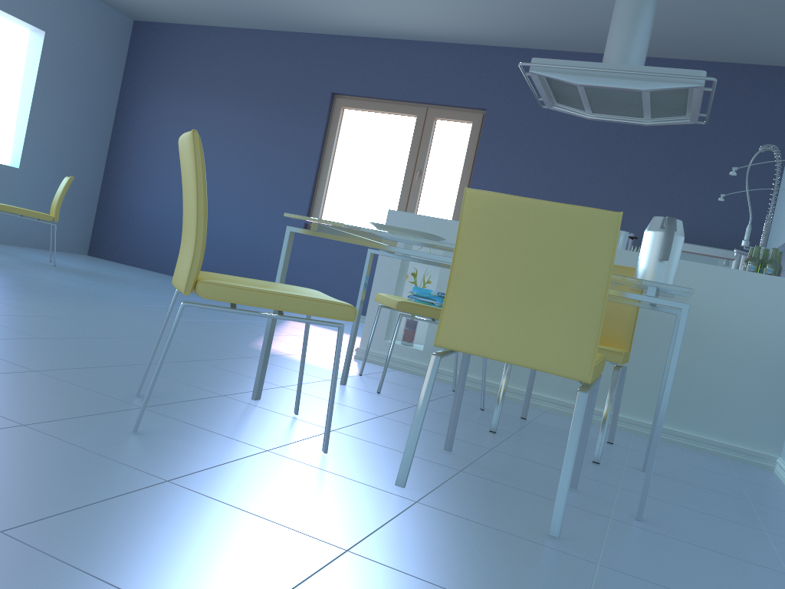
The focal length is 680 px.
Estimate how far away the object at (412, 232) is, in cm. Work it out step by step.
Edges: (374, 226), (445, 239)
True size ~ 21.9 cm
Size in the image = sqrt((445 - 374)**2 + (239 - 226)**2) = 72 px
Distance from the camera = focal length * true size / size in the image = 680 * 21.9 / 72 = 206.8 cm
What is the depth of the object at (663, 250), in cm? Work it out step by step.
Edges: (668, 216), (654, 281)
True size ~ 20.2 cm
Size in the image = sqrt((668 - 654)**2 + (281 - 216)**2) = 66 px
Distance from the camera = focal length * true size / size in the image = 680 * 20.2 / 66 = 208.1 cm
